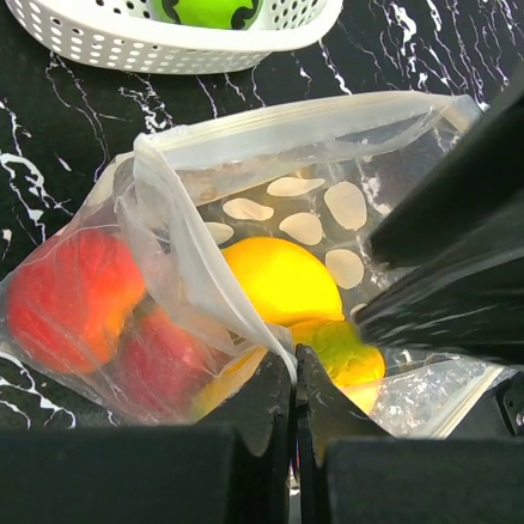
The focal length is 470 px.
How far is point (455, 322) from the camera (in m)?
0.12
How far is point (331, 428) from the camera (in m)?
0.08
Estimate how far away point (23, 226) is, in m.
0.29
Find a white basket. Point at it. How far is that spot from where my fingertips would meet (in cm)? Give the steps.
Where the fingertips would meet: at (297, 352), depth ≈ 14.9 cm
White basket: at (135, 41), depth ≈ 25.8 cm
Ahead = object depth - fingertip depth = 25.8 - 14.9 = 10.9 cm
Right of the fingertips ≈ -9.1 cm
Down from the fingertips ≈ -15.9 cm
Total distance = √(ahead² + right² + down²) = √(10.9² + (-9.1)² + (-15.9)²) = 21.3 cm
